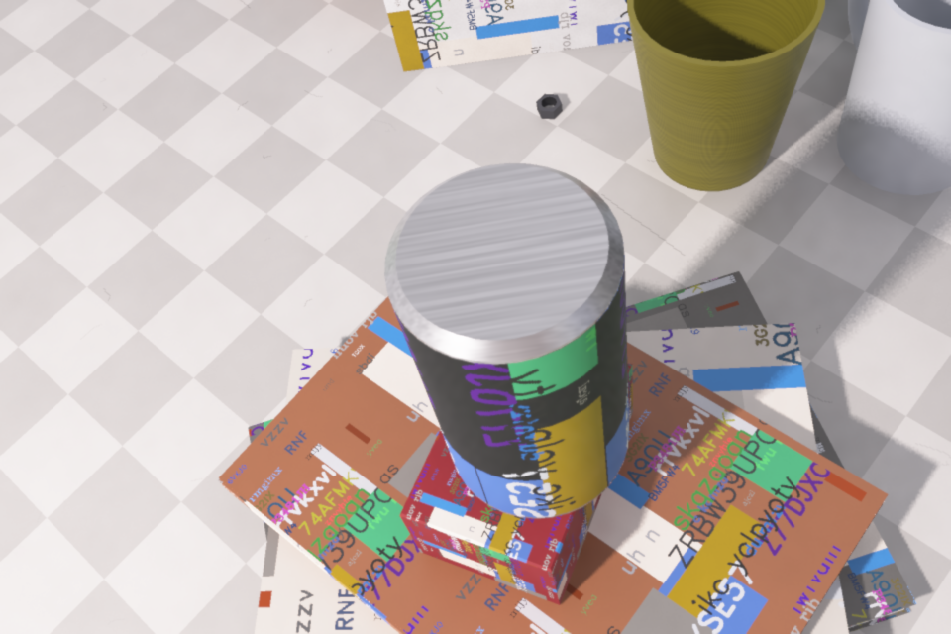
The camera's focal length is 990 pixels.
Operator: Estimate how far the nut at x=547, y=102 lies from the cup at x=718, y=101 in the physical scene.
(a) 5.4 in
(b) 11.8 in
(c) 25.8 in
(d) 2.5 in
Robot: (a) 5.4 in
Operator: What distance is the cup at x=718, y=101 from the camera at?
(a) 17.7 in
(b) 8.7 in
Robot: (a) 17.7 in
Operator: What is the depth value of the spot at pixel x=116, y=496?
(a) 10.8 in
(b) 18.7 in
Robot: (b) 18.7 in
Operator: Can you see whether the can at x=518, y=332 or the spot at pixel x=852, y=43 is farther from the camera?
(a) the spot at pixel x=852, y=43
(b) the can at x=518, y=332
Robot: (a) the spot at pixel x=852, y=43
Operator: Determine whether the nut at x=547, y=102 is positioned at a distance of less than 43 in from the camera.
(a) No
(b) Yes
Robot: (b) Yes
